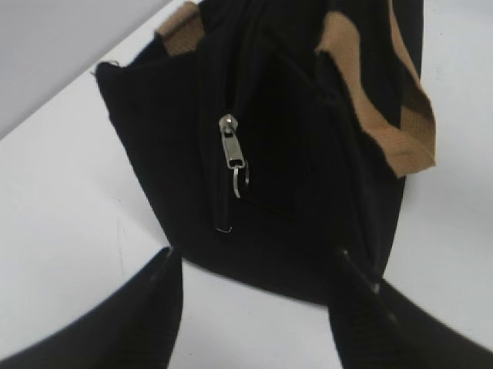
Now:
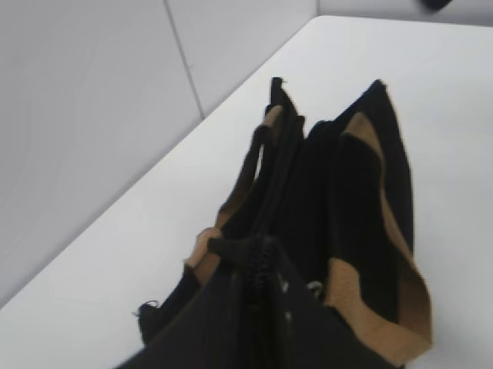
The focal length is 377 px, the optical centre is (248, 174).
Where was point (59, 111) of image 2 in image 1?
out of view
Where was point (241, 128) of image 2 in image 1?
out of view
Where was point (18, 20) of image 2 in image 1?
out of view
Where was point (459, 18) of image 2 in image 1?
out of view
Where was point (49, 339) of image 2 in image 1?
out of view
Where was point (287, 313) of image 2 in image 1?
on the gripper
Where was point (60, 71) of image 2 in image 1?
out of view
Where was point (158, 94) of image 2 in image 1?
out of view
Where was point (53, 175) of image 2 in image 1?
out of view
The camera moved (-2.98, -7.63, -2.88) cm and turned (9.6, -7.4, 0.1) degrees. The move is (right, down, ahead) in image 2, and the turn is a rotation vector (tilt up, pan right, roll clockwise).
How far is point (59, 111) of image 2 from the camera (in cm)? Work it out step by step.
In image 1: out of view, so can't triangulate
Estimated depth: about 41.8 cm
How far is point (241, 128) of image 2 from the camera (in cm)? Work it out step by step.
In image 1: out of view, so can't triangulate
Estimated depth: about 55.5 cm
